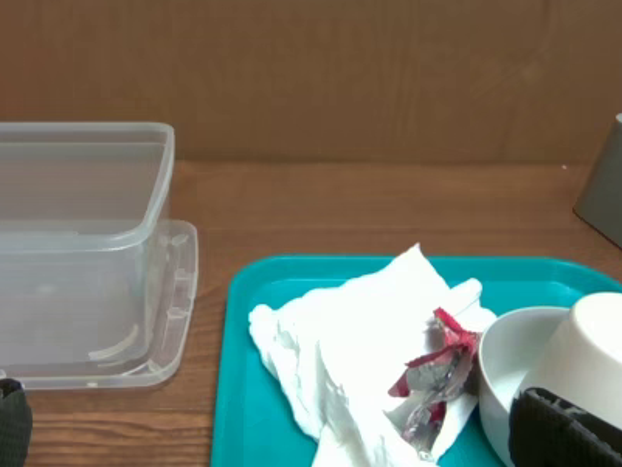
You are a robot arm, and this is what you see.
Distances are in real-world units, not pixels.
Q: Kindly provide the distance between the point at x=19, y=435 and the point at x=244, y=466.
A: 19.2 cm or so.
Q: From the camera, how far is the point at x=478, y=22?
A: Maybe 55.3 cm.
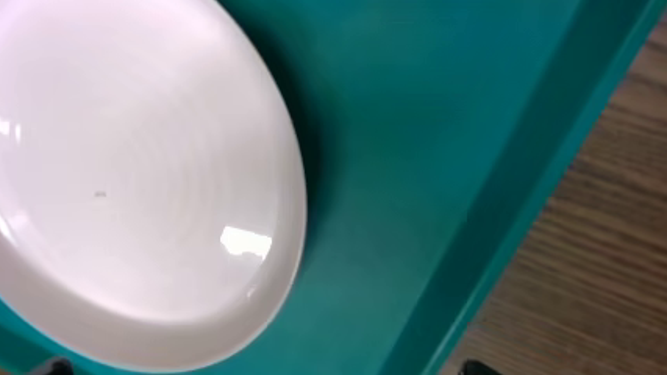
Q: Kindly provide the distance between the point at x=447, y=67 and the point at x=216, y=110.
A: 8.4 cm or so.
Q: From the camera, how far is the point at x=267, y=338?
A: Maybe 23.1 cm.
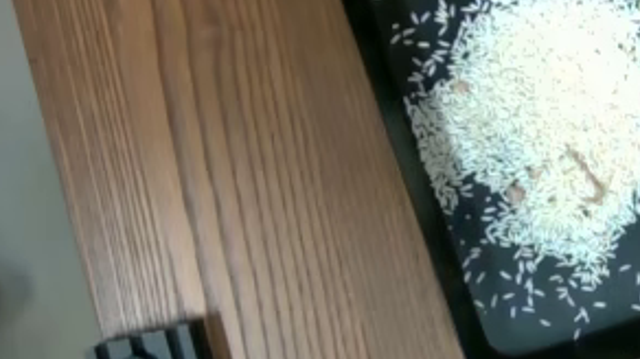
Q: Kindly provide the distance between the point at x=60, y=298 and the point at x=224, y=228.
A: 106.5 cm or so.
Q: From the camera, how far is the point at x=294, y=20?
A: Maybe 39.2 cm.
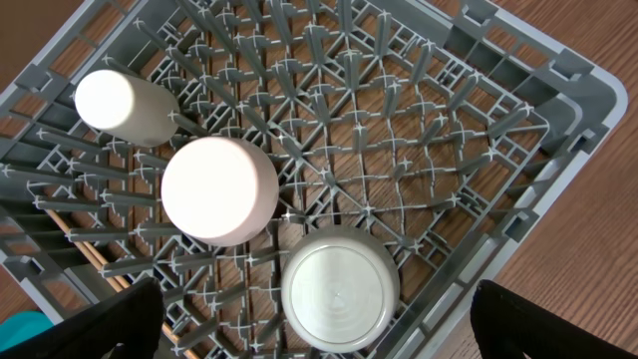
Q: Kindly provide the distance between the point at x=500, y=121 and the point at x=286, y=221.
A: 25.6 cm or so.
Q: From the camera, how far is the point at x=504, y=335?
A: Maybe 8.0 cm.
